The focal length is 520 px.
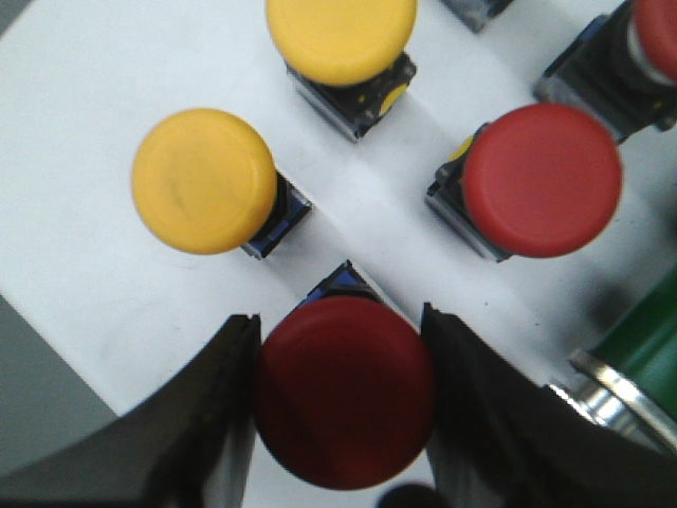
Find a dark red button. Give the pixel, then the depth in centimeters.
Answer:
[344,392], 10.2 centimeters

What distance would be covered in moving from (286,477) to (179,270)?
92mm

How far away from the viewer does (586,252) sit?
200 millimetres

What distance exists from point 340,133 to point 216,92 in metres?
0.053

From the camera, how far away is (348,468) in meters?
0.101

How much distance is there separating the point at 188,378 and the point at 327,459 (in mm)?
33

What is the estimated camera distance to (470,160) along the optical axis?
0.132 meters

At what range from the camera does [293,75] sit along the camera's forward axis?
0.593 ft

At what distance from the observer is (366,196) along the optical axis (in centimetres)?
20.6

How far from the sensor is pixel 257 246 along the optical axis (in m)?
0.184

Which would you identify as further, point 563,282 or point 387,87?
point 563,282

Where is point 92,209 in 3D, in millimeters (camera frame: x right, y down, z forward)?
(-100, -9, 212)

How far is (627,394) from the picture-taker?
13.1 centimetres

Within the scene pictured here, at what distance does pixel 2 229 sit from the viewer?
0.702 feet

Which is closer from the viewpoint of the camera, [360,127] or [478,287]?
[360,127]

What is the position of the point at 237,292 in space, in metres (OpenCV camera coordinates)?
(-0.041, 0.025, 0.208)

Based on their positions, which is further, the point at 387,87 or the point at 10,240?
the point at 10,240
